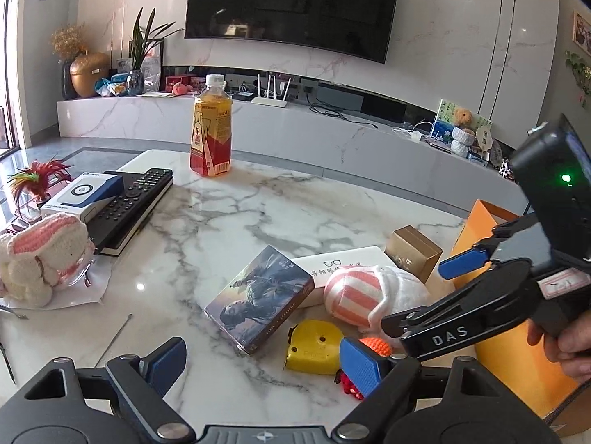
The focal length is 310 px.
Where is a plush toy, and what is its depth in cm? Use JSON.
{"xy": [366, 293], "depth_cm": 25.5}
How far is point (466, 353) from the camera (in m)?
0.281
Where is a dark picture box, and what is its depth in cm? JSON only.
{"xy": [258, 298], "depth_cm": 26.2}
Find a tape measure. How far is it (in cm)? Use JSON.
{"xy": [314, 349], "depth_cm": 25.2}
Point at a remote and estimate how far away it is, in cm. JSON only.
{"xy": [132, 203], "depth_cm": 37.6}
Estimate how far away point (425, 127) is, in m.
1.614
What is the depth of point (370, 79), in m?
1.503
